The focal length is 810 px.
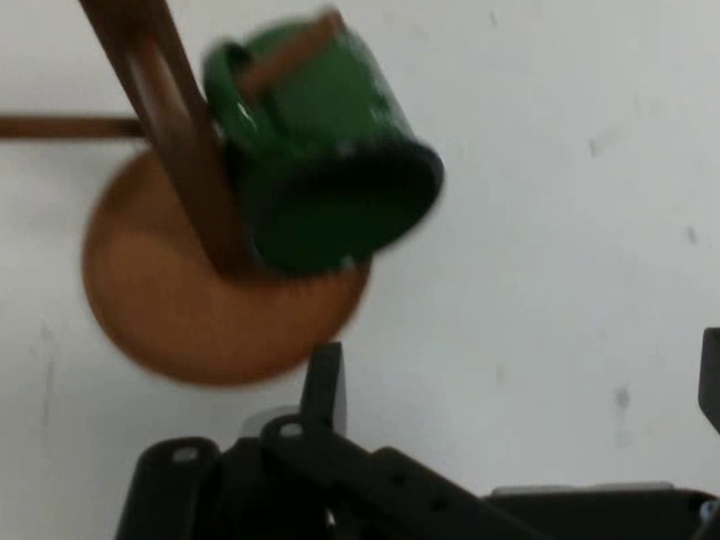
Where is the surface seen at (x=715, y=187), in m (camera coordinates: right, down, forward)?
(0.202, -0.047, 0.458)

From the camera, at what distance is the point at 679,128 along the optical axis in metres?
0.472

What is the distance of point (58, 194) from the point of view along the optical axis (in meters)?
0.452

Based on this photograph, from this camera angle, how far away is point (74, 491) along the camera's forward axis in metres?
0.391

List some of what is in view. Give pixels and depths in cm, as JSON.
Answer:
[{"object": "green mug", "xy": [322, 167], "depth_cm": 31.2}, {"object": "brown post", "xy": [156, 72], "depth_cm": 25.7}]

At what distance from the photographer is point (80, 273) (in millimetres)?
435

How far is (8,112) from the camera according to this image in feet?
1.551

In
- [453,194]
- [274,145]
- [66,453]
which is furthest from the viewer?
[453,194]

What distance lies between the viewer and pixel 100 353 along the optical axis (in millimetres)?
417

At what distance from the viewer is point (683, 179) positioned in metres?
0.460

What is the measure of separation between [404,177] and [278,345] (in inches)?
4.50

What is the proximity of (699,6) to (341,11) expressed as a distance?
0.223 m

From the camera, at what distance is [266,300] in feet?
1.411

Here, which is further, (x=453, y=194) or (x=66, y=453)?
(x=453, y=194)

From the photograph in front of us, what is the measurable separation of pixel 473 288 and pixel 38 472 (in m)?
0.236

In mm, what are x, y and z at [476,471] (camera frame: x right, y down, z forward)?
(57, 99, 396)

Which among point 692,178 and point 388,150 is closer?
point 388,150

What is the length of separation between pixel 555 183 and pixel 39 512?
0.317m
